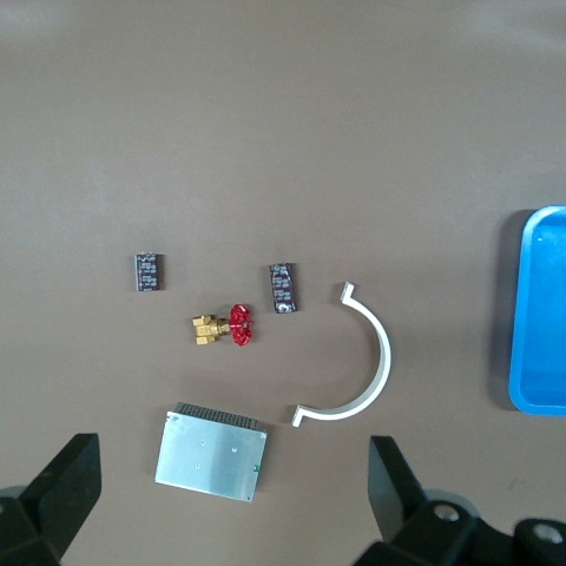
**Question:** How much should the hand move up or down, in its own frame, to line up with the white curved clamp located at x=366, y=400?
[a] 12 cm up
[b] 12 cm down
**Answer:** [b]

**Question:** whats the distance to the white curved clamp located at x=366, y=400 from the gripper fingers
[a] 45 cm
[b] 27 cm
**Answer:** [a]

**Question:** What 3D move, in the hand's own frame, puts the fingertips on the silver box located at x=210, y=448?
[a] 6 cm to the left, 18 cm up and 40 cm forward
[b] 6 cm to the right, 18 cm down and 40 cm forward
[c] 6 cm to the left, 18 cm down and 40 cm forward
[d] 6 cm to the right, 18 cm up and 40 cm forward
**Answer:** [c]

